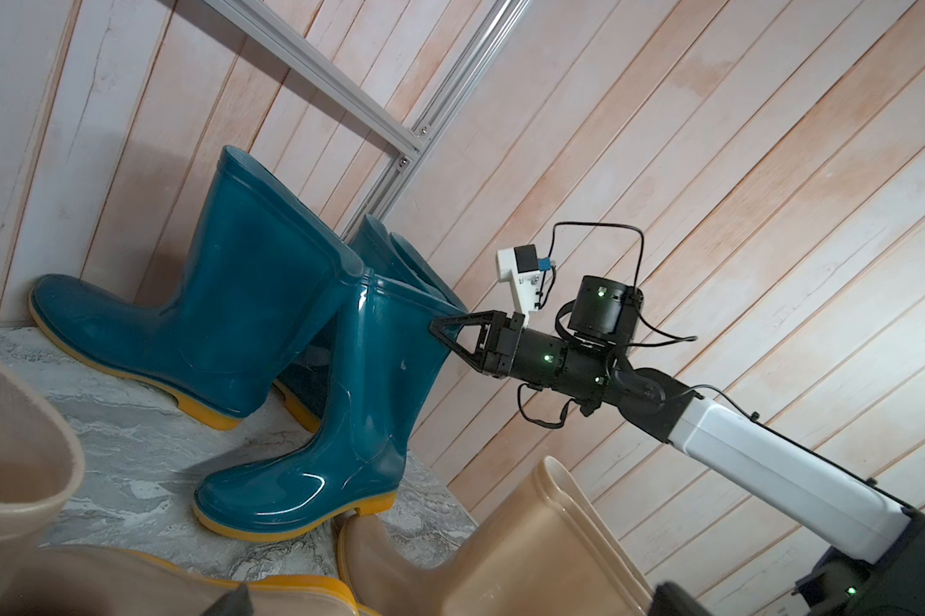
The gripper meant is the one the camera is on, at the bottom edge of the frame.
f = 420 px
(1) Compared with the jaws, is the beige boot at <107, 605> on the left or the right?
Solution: left
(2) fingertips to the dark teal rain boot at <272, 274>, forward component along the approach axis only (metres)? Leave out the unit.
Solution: 0.353
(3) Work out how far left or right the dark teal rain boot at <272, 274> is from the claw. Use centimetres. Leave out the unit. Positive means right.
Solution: -17.9
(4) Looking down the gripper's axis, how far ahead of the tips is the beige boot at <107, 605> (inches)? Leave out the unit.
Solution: 2.9
